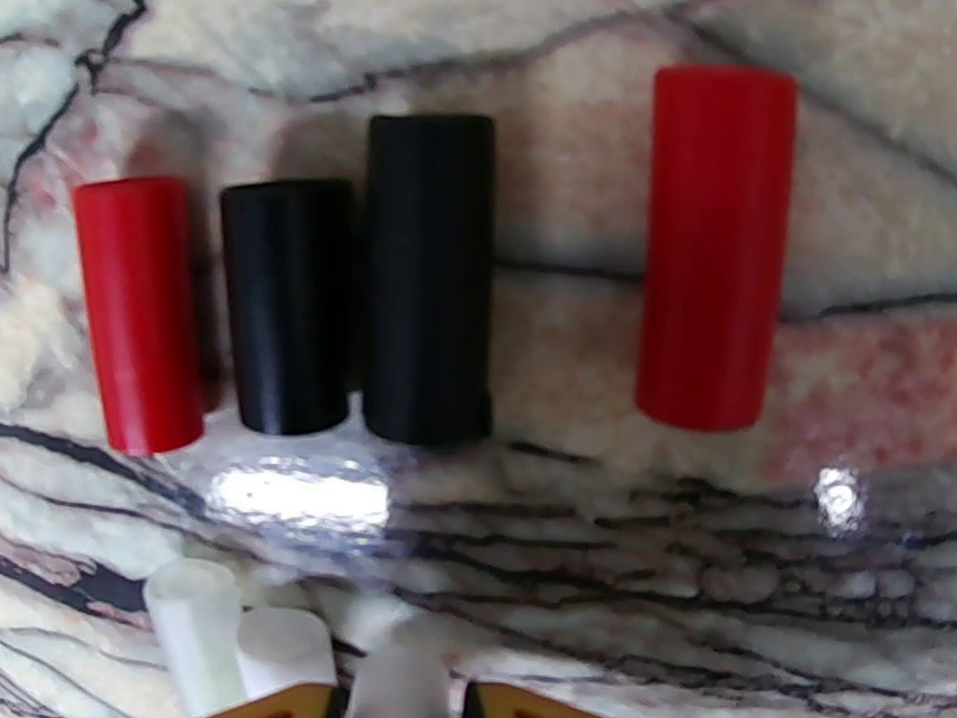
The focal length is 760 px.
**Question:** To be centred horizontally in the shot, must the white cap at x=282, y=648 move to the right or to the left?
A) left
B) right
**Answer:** B) right

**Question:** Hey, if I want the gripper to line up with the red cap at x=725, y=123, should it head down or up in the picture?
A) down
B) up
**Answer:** B) up

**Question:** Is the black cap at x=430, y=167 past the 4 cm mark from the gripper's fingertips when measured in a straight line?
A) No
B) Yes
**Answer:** B) Yes

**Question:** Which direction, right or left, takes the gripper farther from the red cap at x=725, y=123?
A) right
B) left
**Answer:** B) left

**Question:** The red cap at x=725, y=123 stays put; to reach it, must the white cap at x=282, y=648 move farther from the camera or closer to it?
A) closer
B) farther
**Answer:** A) closer

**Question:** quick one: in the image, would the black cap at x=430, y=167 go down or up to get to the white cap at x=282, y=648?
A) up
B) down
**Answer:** B) down

